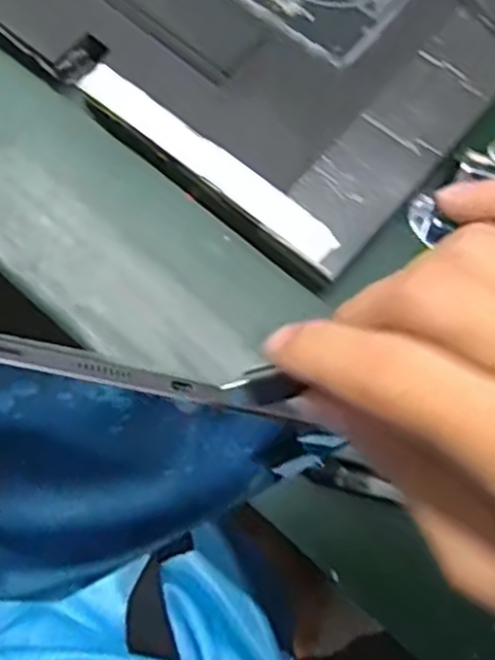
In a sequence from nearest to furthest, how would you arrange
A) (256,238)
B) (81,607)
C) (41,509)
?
(256,238) → (41,509) → (81,607)

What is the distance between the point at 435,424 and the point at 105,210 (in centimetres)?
29.8

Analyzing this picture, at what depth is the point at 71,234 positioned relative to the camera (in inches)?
16.76

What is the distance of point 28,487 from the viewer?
458 mm

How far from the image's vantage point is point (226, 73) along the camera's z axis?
42.3 cm

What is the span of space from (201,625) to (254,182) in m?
0.306

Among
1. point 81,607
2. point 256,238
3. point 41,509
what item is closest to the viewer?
point 256,238

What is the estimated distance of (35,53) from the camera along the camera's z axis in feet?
1.394

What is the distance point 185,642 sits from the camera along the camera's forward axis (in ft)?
1.686

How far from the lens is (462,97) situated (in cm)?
42.9

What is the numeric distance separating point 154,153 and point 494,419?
0.294 metres

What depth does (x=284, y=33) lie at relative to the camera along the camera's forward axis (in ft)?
1.407

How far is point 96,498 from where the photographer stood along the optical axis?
0.473m

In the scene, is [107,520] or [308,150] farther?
[107,520]

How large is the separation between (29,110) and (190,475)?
253 millimetres

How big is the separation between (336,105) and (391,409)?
277 millimetres

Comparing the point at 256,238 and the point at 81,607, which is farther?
the point at 81,607

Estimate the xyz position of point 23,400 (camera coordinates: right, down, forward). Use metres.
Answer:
(-0.070, 0.022, 0.234)

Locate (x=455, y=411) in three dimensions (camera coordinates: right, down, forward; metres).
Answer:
(0.047, 0.018, 0.181)

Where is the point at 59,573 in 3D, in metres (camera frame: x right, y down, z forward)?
(-0.115, 0.148, 0.467)

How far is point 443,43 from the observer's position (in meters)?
0.433

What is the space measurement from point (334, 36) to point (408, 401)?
30.9cm

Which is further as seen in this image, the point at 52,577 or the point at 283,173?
the point at 52,577
